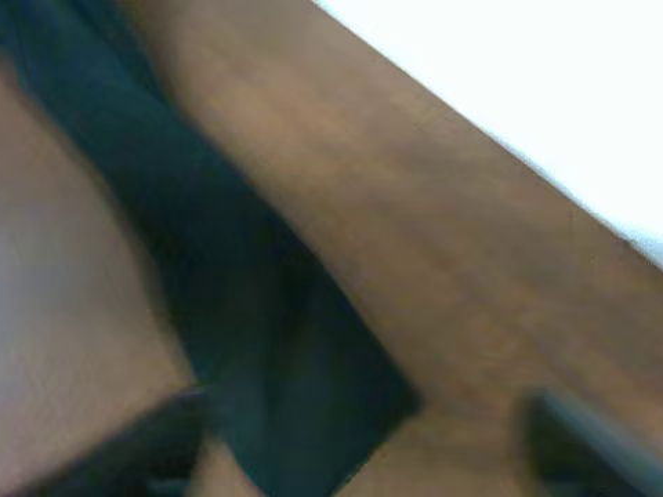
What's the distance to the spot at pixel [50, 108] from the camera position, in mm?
298 millimeters, roughly.
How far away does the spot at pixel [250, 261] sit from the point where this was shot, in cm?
Roughly 24.0 centimeters.
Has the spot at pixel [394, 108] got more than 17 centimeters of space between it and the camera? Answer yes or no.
yes
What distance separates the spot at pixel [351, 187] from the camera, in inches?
The spot at pixel [351, 187] sits about 11.9 inches away.
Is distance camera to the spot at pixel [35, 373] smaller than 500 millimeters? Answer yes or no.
yes
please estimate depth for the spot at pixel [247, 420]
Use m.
The depth is 0.200 meters.
